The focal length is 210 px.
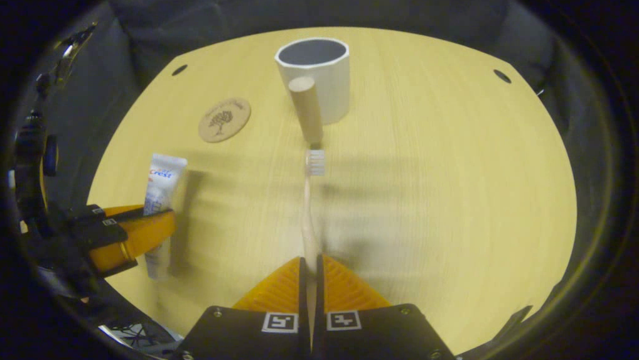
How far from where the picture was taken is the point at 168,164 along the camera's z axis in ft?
0.536

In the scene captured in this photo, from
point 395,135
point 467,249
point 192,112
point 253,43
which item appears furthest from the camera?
point 253,43

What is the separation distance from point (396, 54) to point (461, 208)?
34.3cm

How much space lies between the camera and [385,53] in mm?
315

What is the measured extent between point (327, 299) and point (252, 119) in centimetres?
26.7

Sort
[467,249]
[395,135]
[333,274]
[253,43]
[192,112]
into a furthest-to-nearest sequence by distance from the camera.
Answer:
1. [253,43]
2. [192,112]
3. [395,135]
4. [467,249]
5. [333,274]

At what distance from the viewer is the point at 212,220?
0.211 m

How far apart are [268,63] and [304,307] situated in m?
0.429

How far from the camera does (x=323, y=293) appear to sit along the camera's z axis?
9.6 cm

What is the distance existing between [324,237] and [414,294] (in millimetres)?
121

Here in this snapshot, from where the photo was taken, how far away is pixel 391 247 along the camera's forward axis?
0.598ft

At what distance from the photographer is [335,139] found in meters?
0.240

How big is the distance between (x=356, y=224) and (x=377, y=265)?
0.053m

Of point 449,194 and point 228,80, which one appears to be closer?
point 449,194

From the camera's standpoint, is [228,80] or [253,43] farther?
[253,43]

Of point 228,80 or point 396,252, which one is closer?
point 396,252

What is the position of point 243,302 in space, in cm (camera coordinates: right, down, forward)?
(-3.8, 7.2, 8.0)

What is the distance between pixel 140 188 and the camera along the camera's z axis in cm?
23.8

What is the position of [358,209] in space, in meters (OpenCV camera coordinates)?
(0.040, 0.034, 0.202)

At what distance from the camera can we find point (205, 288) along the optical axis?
0.579 feet

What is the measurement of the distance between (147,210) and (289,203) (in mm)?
157

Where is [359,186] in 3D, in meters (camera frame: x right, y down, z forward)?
(0.043, 0.008, 0.212)

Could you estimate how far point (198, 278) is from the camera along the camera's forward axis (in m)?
0.182
